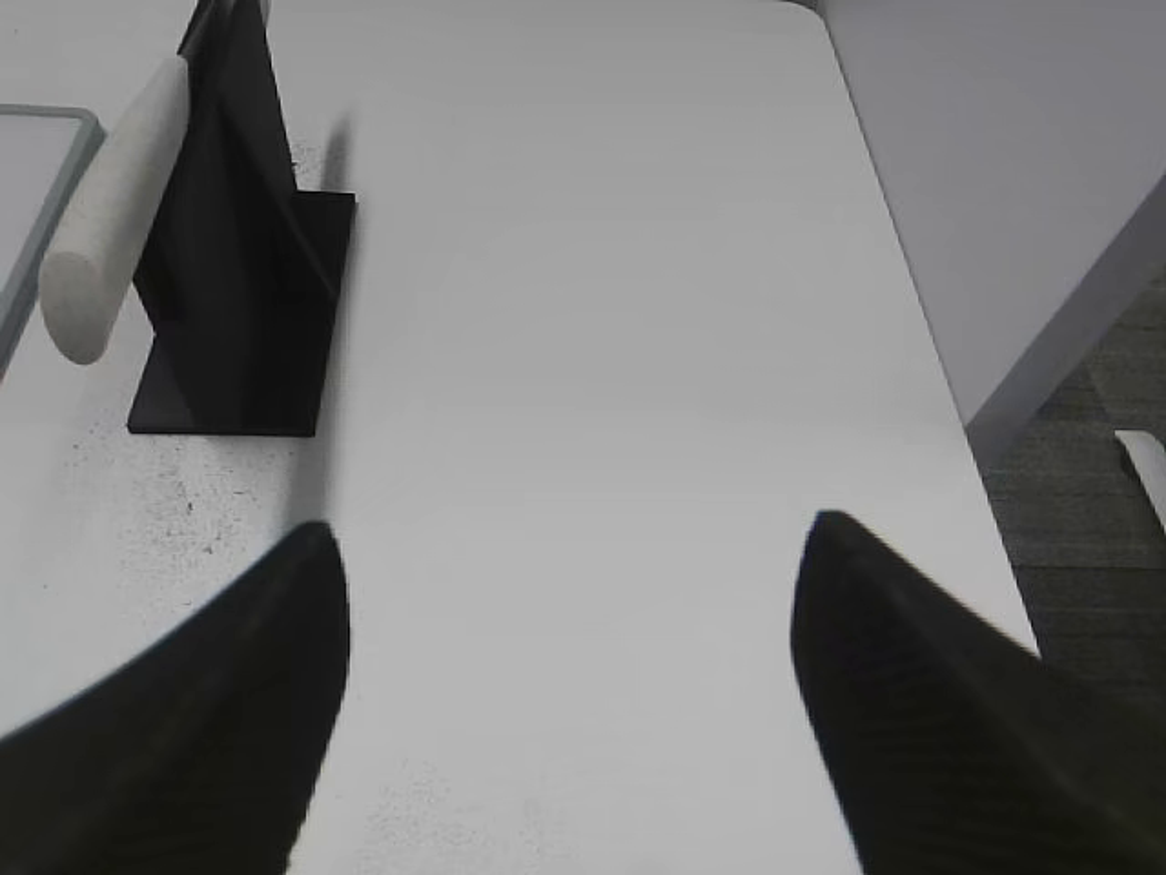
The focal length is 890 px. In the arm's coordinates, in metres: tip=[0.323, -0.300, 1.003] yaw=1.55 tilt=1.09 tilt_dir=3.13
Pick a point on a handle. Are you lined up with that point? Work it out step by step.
Handle: pixel (112, 201)
Where the gripper would land if lowered straight down: below the picture
Error right in the picture ≈ -0.135 m
Error up in the picture ≈ 0.159 m
Picture right, in the arm's axes = (cos(yaw), sin(yaw)) = (cos(1.55), sin(1.55)) = (0.021, 1.000)
Picture up, in the arm's axes = (-sin(yaw), cos(yaw)) = (-1.000, 0.021)
Move = error right × picture right + error up × picture up = -0.135 × (0.021, 1.000) + 0.159 × (-1.000, 0.021) = (-0.162, -0.132) m
Target = tip + move = (0.323, -0.300) + (-0.162, -0.132) = (0.161, -0.432) m
Distance to move = √((-0.162)² + (-0.132)²) = 0.209 m
Lined up (within 0.02 m)? 0.209 ≥ 0.02, so no
